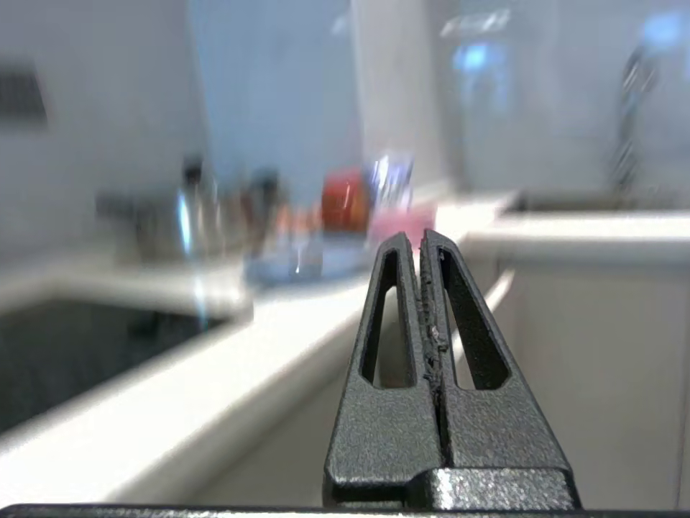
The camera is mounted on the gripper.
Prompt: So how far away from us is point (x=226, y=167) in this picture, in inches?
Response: 43.4 inches.

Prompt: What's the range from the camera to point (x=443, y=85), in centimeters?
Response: 120.3 centimeters.

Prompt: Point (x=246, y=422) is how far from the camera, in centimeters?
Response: 37.4 centimeters.

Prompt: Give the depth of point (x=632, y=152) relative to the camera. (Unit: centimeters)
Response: 117.3 centimeters.

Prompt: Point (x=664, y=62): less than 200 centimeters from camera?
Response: Yep.

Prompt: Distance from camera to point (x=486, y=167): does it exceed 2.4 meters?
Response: Nope.

